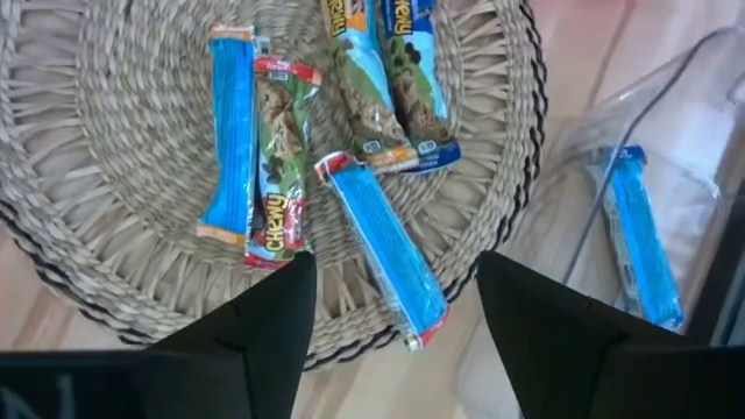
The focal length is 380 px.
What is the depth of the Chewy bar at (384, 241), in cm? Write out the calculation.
Physical size ≈ 12.7 cm
Edges: (338, 152), (432, 333)
Size in the image = √((432 − 338)² + (333 − 152)²) = 204 px
Distance from the camera = focal length × physical size ÷ size in the image = 380 × 12.7 ÷ 204 = 23.7 cm
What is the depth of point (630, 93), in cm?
28.1
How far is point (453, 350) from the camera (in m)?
0.256
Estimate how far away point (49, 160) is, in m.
0.230
